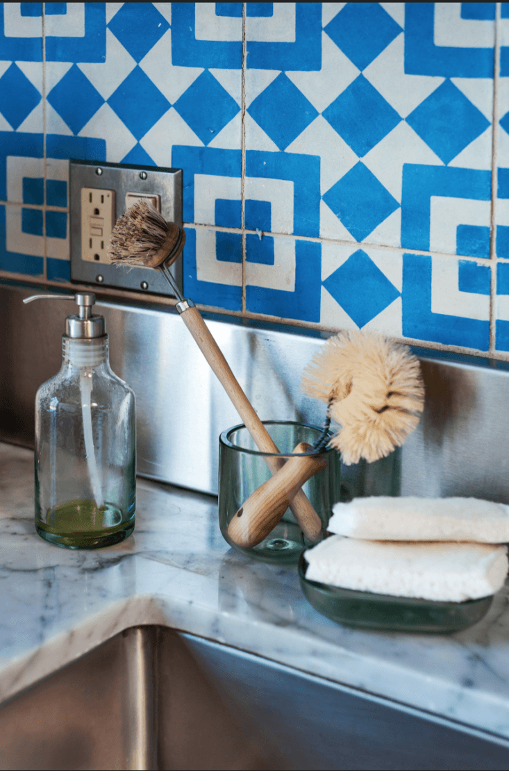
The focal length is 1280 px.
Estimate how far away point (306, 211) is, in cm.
104.0
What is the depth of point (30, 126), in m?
1.200
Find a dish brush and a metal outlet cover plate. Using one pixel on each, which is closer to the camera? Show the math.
Dish brush: pixel (160, 253), depth ≈ 100.8 cm
Metal outlet cover plate: pixel (122, 188), depth ≈ 114.1 cm
Depths: 100.8 < 114.1
Closer: dish brush
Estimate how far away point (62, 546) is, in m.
1.008
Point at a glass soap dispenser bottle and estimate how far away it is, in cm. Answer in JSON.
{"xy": [85, 440], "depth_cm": 102.2}
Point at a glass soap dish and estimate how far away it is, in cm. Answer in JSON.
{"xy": [389, 608], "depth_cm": 86.7}
